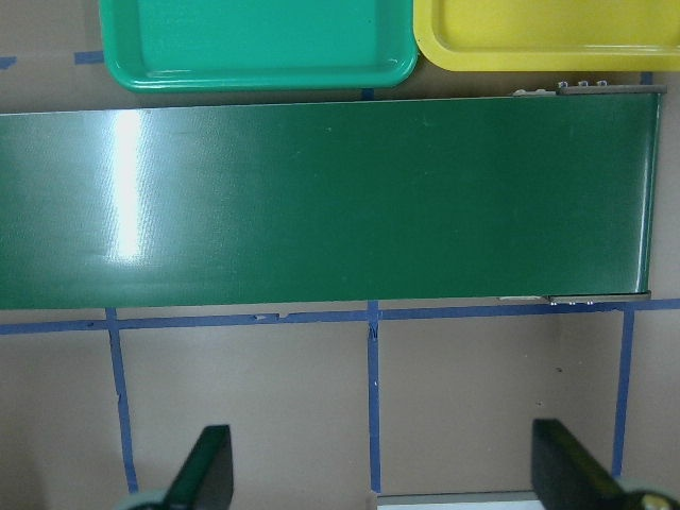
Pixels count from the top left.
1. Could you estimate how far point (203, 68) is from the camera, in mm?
Estimated at 418 millimetres.
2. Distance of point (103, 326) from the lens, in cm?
Close to 46.2 centimetres.
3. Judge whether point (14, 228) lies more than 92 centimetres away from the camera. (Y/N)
N.
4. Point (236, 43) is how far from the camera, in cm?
Its depth is about 41.4 centimetres.
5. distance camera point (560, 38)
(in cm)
About 41.1 centimetres.
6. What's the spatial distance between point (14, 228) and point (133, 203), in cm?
That's roughly 9.5 centimetres.
